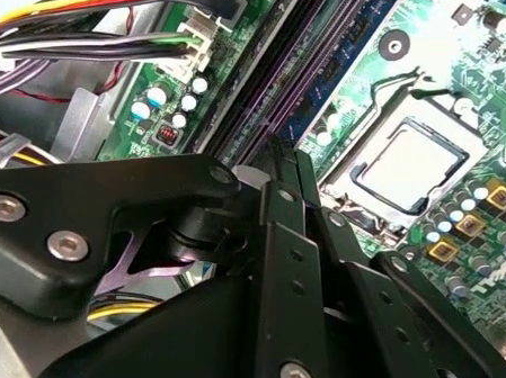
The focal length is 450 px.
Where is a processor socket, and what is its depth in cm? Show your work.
Pixel: (418, 149)
Edges: (361, 207), (451, 111)
Size in pixels = √((451 - 361)² + (207 - 111)²) = 132 px
Real size ≈ 5.6 cm
Distance from the camera = focal length × real size / size in pixels = 450 × 5.6 / 132 = 19.1 cm
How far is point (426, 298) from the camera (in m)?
0.11
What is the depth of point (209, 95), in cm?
18.0
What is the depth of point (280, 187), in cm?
12.7
